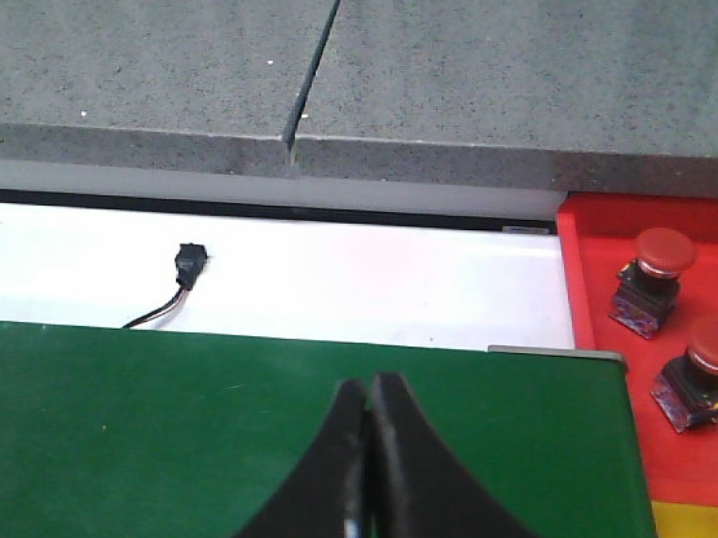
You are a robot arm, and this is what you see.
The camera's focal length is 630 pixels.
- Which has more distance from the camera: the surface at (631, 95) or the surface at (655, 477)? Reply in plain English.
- Farther: the surface at (631, 95)
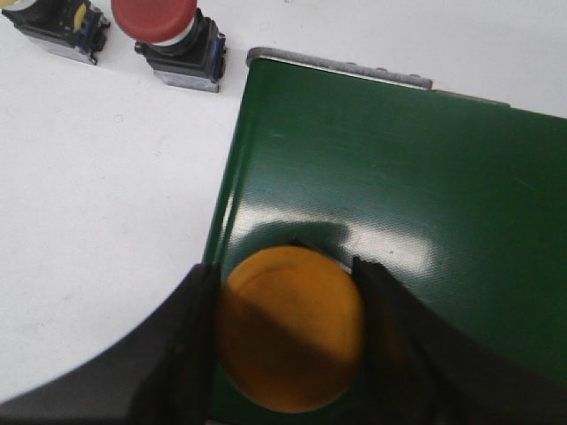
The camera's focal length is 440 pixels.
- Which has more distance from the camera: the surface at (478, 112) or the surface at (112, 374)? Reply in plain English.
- Farther: the surface at (478, 112)
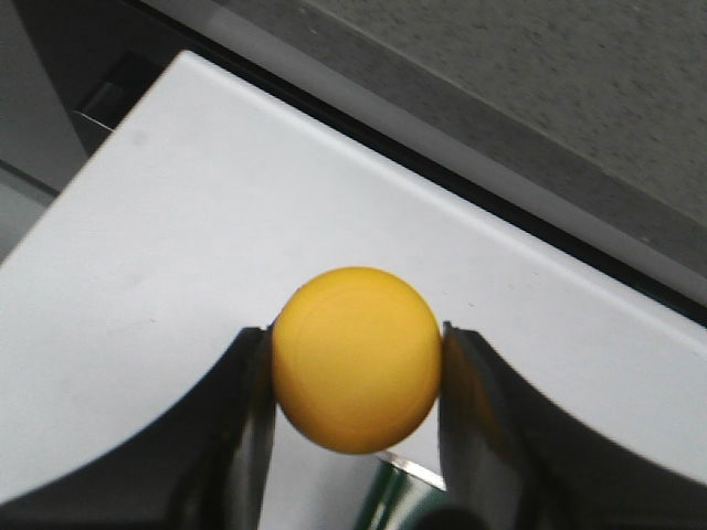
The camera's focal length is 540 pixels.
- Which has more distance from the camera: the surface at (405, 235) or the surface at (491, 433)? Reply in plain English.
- Farther: the surface at (405, 235)
